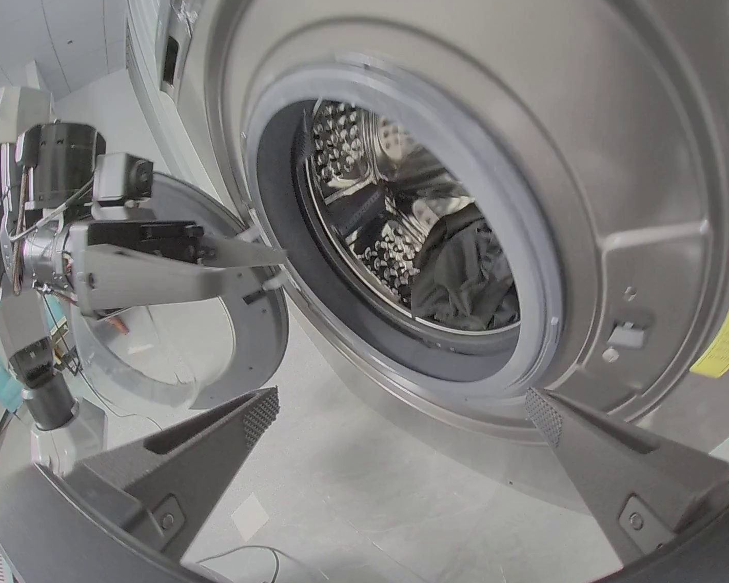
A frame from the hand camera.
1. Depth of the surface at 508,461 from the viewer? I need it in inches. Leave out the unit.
11.4
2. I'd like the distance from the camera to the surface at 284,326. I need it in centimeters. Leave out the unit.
42.6
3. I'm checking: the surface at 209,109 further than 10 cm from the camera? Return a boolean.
true
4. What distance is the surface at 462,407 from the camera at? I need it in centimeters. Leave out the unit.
28.7
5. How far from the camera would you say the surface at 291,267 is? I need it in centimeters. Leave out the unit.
35.9
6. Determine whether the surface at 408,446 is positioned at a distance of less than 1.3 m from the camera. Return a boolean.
true
